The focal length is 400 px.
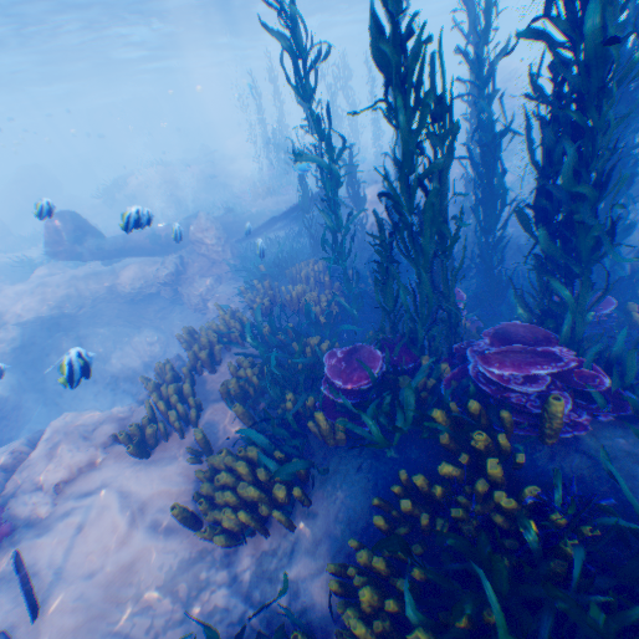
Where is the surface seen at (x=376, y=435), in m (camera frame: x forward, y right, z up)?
(4.70, 0.64, -1.33)

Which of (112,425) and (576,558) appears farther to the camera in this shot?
(112,425)

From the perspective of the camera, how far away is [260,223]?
1847 cm

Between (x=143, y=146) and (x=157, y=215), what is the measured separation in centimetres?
3127

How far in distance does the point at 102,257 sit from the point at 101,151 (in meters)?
44.5

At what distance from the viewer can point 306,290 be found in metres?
9.73

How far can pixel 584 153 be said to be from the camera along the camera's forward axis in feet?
15.1

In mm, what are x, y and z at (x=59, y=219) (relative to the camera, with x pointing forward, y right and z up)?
(13969, -9493, 3664)

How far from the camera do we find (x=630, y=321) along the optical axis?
696 cm

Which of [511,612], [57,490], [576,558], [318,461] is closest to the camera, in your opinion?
[576,558]

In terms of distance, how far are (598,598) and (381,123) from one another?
3186 inches

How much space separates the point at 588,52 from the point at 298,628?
6.85 m

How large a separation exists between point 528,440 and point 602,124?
3693 mm

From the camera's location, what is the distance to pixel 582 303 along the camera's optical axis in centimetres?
545

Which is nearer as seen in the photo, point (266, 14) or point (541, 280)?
point (541, 280)

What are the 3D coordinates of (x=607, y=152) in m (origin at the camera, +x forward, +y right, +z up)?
(4.60, 3.29, 1.93)

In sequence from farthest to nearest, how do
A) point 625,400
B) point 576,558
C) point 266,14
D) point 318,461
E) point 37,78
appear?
1. point 37,78
2. point 266,14
3. point 318,461
4. point 625,400
5. point 576,558

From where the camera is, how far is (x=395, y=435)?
4.92m

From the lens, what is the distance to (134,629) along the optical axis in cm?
496

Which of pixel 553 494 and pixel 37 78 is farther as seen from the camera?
pixel 37 78

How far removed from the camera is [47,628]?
4.96 m

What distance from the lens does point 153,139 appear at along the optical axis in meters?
51.0

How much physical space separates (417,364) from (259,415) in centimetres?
267
